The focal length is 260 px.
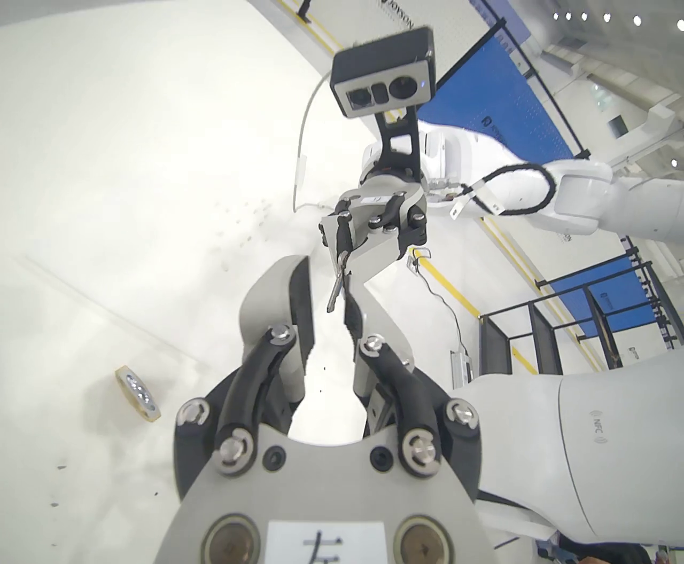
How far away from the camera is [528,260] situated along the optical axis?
3.114m

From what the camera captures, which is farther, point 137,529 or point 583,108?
point 583,108

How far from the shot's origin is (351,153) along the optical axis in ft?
1.765

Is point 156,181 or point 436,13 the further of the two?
point 436,13

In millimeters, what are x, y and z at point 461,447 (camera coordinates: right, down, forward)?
(34, 44, 65)

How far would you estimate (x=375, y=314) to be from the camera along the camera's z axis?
104mm

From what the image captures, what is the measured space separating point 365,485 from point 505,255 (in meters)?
3.671

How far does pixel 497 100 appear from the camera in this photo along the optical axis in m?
2.132

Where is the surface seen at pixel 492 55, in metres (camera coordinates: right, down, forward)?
(1.334, -1.893, 1.973)

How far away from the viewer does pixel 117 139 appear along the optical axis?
25.0 centimetres

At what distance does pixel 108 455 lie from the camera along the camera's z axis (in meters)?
0.172

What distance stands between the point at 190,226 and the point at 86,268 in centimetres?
9.8

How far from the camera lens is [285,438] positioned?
64mm

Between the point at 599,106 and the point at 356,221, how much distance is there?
4.947 m

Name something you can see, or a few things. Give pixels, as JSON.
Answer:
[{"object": "small silver metal key", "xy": [337, 285]}]

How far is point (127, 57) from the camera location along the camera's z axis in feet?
0.942

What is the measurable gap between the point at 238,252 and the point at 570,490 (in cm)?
48.3

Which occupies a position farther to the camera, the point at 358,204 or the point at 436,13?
the point at 436,13
